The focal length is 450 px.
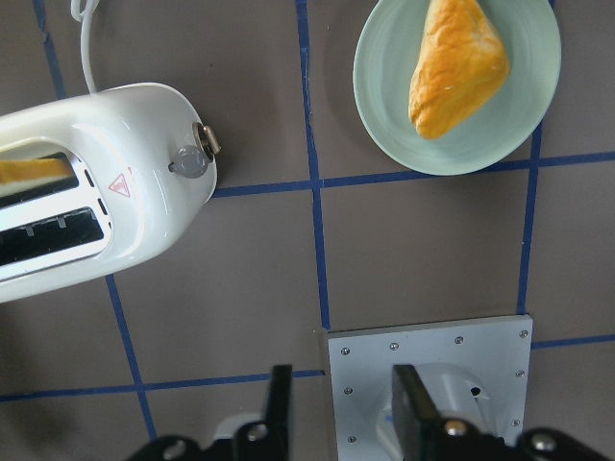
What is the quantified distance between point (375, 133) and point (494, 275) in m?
0.229

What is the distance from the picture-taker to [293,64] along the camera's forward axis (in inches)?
17.33

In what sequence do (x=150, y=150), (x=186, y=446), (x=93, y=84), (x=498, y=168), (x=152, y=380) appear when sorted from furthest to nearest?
(x=152, y=380)
(x=498, y=168)
(x=93, y=84)
(x=150, y=150)
(x=186, y=446)

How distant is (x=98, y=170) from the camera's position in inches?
12.14

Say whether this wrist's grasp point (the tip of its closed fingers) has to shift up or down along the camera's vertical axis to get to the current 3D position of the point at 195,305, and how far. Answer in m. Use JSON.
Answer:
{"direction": "down", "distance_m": 0.032}

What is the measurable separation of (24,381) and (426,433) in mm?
599

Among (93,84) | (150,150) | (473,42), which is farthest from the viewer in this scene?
(93,84)

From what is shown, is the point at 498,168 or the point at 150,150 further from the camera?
the point at 498,168

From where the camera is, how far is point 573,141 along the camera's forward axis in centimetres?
47.4

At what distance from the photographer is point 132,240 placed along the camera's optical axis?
0.328 m

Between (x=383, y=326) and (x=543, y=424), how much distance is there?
0.913 feet

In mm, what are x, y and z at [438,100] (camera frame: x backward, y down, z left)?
(-415, -121, -120)

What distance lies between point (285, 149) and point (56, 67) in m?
0.237

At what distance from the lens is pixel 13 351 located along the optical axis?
546 mm

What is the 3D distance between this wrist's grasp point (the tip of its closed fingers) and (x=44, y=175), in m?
0.243

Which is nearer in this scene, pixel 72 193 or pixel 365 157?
pixel 72 193

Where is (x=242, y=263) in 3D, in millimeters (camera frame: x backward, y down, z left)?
(-513, 38, 77)

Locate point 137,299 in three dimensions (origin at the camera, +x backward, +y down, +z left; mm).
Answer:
(-524, 80, 201)

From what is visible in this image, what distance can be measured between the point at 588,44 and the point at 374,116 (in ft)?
0.734

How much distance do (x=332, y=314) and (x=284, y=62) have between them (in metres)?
0.289

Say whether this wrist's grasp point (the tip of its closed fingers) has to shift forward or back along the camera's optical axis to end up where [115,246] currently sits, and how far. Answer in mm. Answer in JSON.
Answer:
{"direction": "forward", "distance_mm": 169}

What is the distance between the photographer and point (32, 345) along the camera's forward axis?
0.543 meters

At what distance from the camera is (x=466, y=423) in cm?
12.0

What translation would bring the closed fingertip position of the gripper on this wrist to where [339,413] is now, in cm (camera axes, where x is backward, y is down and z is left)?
(-42.3, 18.1, -2.8)

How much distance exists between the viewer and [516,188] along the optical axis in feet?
1.610

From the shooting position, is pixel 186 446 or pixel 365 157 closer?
pixel 186 446

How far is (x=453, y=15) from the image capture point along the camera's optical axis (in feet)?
1.281
